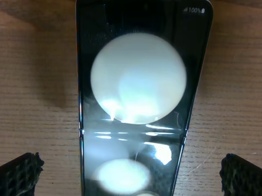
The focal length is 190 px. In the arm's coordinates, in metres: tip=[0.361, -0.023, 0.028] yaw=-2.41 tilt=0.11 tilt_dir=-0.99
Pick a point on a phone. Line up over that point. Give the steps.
Phone: at (139, 92)
Spot straight below the gripper: (129, 133)
Gap right in the picture ≈ 0.006 m
Gap up in the picture ≈ 0.029 m
Picture right, in the arm's axes = (cos(yaw), sin(yaw)) = (cos(-2.41), sin(-2.41)) = (-0.744, -0.668)
Picture up, in the arm's axes = (-sin(yaw), cos(yaw)) = (0.668, -0.744)
Move = gap right × picture right + gap up × picture up = 0.006 × (-0.744, -0.668) + 0.029 × (0.668, -0.744) = (0.015, -0.026) m
New position = tip + move = (0.361, -0.023) + (0.015, -0.026) = (0.376, -0.049) m
Distance to move = √(0.015² + (-0.026)²) = 0.030 m
Already lined up (within 0.02 m)? 0.030 ≥ 0.02, so no
